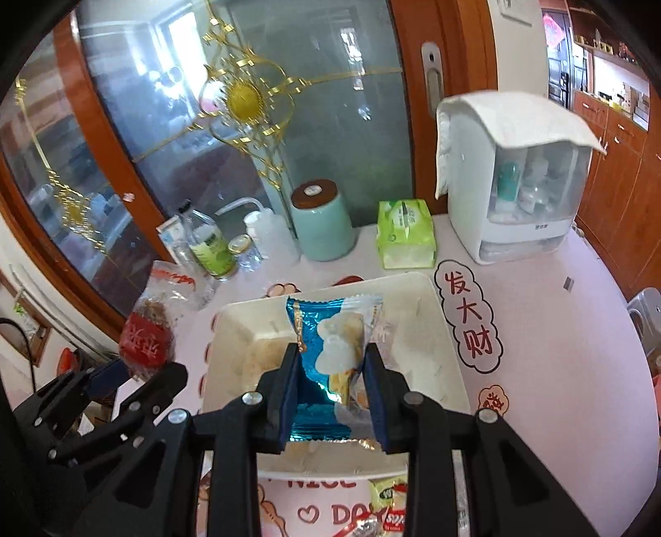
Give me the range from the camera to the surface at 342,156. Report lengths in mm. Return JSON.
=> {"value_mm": 462}
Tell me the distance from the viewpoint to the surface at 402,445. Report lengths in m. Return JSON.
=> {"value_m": 0.06}
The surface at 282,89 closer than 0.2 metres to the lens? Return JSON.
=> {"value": false}
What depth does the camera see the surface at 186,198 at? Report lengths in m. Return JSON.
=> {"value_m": 0.49}
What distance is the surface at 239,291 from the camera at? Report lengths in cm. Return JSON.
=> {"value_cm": 50}
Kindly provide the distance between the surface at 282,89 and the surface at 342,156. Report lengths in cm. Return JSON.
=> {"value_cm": 18}
